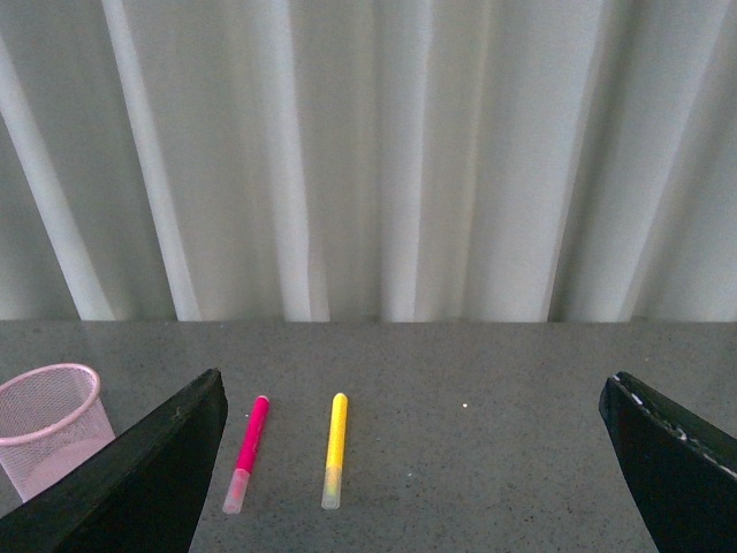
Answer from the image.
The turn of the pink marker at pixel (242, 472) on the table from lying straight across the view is 88°.
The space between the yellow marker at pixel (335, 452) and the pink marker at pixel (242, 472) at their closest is 68 mm.
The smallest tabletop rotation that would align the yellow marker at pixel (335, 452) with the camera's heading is 2°.
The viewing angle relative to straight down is 62°.
